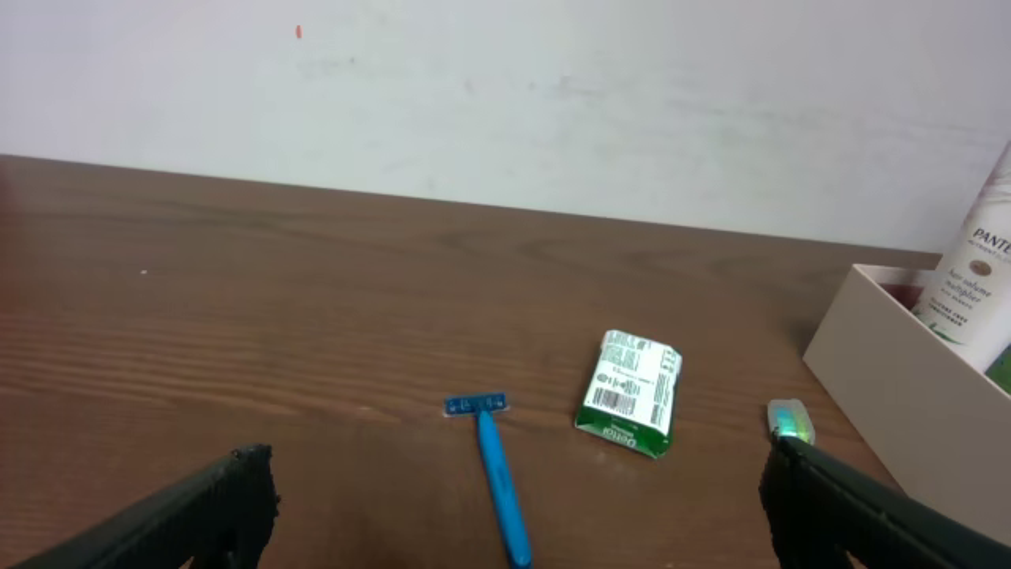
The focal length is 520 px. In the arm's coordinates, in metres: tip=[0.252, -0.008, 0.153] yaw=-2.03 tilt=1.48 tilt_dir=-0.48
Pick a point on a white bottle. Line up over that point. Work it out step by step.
White bottle: at (964, 307)
Spot straight below the gripper: below the picture
Gap right in the picture: about 0.283 m
Gap up in the picture: about 0.189 m
Picture right, in the arm's axes = (cos(yaw), sin(yaw)) = (cos(-2.03), sin(-2.03)) = (-0.443, -0.896)
Picture up, in the arm's axes = (-sin(yaw), cos(yaw)) = (0.896, -0.443)
Move = gap right * picture right + gap up * picture up = 0.283 * (-0.443, -0.896) + 0.189 * (0.896, -0.443) = (0.044, -0.337) m
New position = tip + move = (0.252, -0.008) + (0.044, -0.337) = (0.296, -0.345) m
Length of the move = sqrt(0.044^2 + (-0.337)^2) = 0.340 m
Lined up before moving (within 0.02 m)? 0.340 >= 0.02, so no
